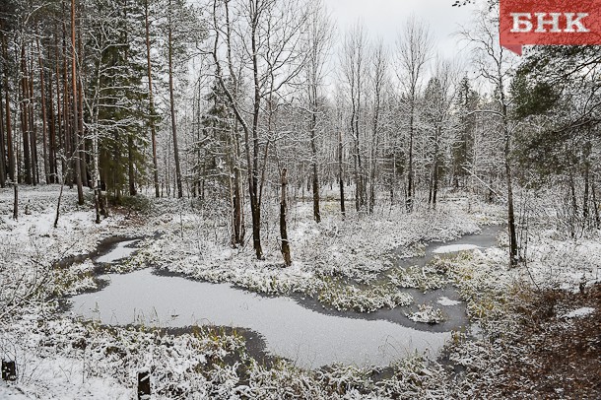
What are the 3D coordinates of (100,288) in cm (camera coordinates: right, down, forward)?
(-655, 290, 1090)

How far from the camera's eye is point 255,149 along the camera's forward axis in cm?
1348

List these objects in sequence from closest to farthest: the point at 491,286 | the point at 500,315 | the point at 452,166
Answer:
the point at 500,315
the point at 491,286
the point at 452,166

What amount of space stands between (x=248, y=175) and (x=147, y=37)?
19.0 meters

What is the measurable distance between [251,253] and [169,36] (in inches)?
835

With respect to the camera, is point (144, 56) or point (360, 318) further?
point (144, 56)

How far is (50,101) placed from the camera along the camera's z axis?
1011 inches

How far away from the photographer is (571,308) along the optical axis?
7.96 metres

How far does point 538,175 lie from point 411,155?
17.7 meters

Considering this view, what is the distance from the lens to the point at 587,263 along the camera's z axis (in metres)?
11.0

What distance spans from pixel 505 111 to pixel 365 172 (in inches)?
526

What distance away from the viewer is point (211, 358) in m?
7.09

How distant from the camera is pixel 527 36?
24.7 feet

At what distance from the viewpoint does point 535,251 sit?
13.3 m

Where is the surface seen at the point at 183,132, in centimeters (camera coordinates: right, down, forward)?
(-1575, -911, 4478)

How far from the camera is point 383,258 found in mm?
14031

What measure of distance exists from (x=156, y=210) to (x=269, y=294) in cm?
1729

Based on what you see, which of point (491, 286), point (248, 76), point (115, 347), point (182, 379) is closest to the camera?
point (182, 379)

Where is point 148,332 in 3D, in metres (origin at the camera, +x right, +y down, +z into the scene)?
(-3.62, 3.15, 7.89)

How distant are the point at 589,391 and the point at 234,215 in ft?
45.0

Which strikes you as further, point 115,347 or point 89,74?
point 89,74

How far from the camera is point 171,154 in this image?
51812mm

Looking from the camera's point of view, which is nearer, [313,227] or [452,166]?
[313,227]
